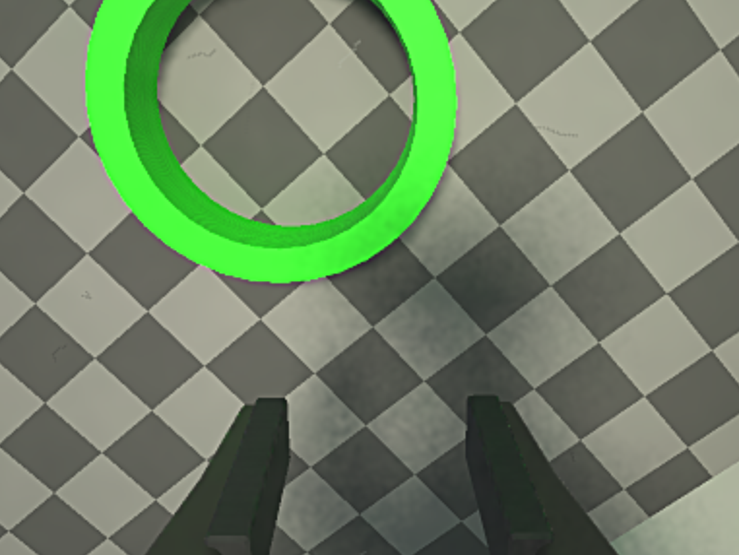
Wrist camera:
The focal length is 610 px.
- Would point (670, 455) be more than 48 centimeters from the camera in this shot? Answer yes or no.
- No.
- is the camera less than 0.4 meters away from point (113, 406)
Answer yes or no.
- Yes.
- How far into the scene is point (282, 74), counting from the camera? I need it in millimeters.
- 174 millimeters.
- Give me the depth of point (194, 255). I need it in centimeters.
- 16.8 centimeters.
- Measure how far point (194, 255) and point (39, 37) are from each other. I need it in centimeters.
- 7.9 centimeters.
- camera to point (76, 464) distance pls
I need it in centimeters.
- 22.2 centimeters.
